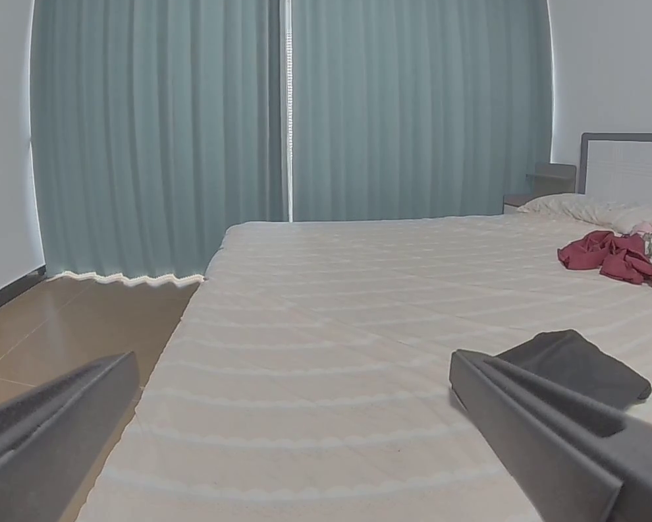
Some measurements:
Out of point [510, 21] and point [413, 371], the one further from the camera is point [510, 21].
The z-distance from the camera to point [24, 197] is 152 cm.
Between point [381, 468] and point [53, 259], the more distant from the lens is point [53, 259].
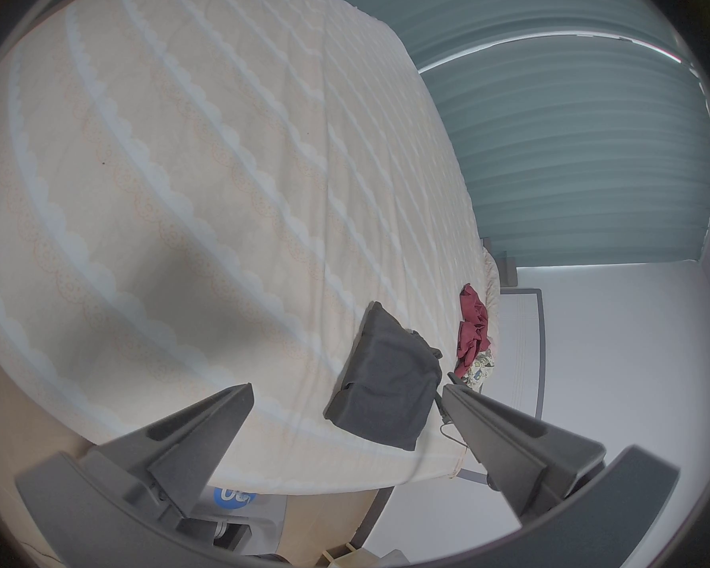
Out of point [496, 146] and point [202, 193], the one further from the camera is point [496, 146].
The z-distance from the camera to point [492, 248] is 177 cm.
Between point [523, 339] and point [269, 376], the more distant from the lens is point [523, 339].
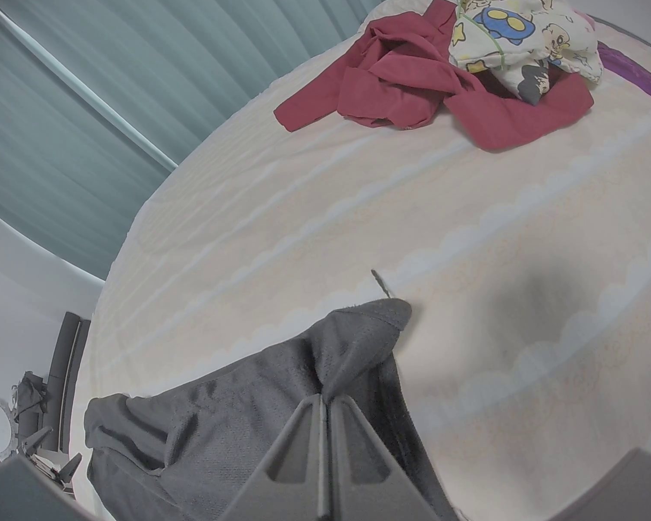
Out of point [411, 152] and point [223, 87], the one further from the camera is point [223, 87].
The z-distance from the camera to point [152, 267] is 39 cm.
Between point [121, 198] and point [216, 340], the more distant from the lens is point [121, 198].
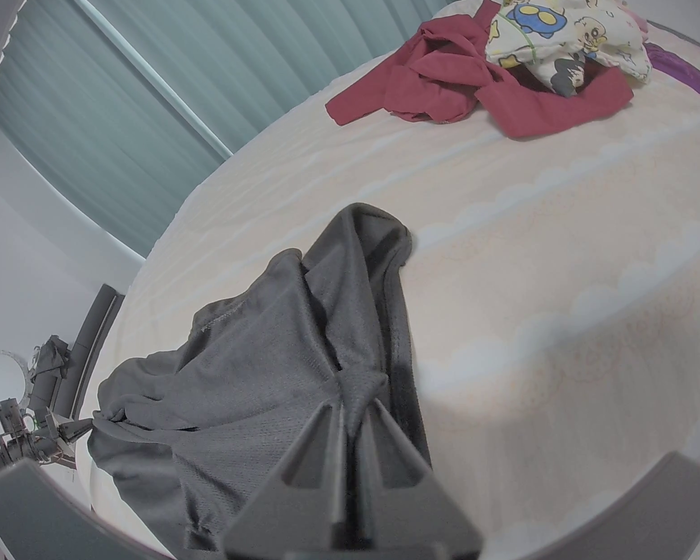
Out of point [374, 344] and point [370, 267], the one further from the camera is point [370, 267].
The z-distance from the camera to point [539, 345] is 8 cm.
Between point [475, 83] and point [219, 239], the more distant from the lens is point [219, 239].
